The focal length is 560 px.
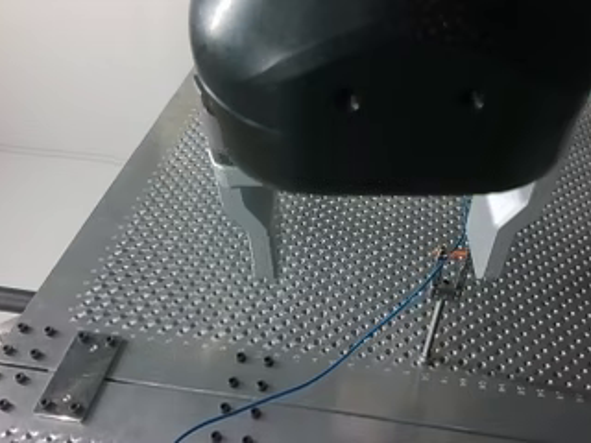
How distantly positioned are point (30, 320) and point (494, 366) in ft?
1.680

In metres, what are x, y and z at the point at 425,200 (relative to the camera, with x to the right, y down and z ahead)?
(0.188, -0.031, 0.801)

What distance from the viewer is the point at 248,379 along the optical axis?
0.582m

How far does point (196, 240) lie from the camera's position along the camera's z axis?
2.423 feet

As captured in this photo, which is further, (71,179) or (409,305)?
(71,179)

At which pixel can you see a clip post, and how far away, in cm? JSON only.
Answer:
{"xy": [447, 281], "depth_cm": 51.1}

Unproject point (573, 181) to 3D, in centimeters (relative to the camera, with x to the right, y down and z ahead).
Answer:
(42.3, -6.1, 83.3)

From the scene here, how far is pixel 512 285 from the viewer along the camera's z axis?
67.7 centimetres

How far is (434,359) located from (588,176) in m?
0.446

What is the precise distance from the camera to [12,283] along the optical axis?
5.309 feet

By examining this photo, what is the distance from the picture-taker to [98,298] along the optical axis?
0.668 meters

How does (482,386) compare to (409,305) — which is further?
(409,305)

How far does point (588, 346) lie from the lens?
0.608 metres

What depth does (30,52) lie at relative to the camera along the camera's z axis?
177.4 centimetres

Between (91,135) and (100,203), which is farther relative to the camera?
(91,135)

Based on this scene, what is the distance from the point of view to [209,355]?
0.605m

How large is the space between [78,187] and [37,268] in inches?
14.47

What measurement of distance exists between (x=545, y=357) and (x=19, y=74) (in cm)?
178.9
